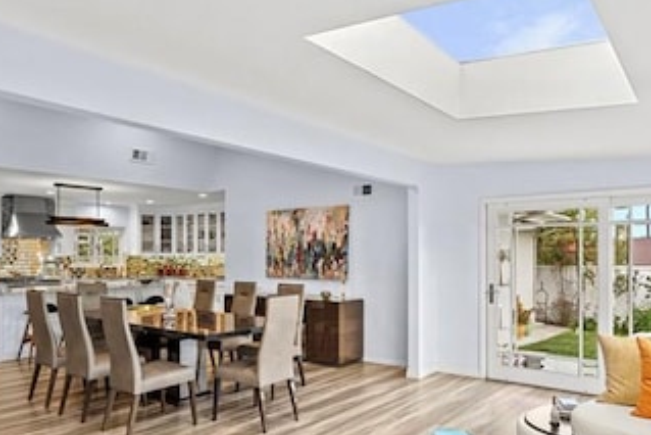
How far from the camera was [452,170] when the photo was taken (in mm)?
6619

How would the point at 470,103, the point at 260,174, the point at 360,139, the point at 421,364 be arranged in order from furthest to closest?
the point at 260,174 > the point at 421,364 > the point at 360,139 > the point at 470,103

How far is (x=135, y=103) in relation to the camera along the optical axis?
10.7 ft

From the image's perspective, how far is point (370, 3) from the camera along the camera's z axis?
7.82ft

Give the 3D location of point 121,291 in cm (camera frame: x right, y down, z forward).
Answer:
(-314, 115, 882)

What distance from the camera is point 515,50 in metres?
4.03

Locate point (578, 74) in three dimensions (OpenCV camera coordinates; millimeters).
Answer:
(1686, -939, 3881)

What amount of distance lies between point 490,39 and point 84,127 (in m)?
5.16

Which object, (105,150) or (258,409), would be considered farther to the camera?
(105,150)

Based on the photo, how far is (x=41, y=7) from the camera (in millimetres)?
2505

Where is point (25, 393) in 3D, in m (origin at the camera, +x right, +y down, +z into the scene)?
(-2.91, 1.72, 5.50)

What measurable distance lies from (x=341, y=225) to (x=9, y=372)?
13.9ft

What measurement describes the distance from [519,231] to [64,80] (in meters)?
4.90

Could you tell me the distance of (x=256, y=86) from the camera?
3.58m

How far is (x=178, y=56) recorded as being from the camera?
3.06 meters

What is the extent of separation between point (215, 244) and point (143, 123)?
7.11 m

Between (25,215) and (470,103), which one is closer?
(470,103)

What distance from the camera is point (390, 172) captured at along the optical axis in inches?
227

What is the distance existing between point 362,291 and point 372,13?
5.06 metres

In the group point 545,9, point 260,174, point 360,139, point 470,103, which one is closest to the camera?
point 545,9

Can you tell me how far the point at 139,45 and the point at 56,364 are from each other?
3284 mm

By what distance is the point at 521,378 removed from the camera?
6.11m

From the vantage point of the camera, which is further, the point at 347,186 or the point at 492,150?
the point at 347,186
